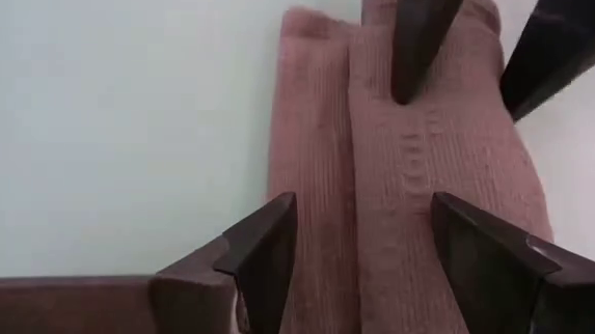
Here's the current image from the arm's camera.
(1) How far does the hand need to go straight ahead to be even with the fabric at (310, 169)?
Solution: 2.1 cm
(2) Looking at the image, how far left or right of the fingertips is the fabric at (310, 169)?
Solution: Left: 1.9 cm
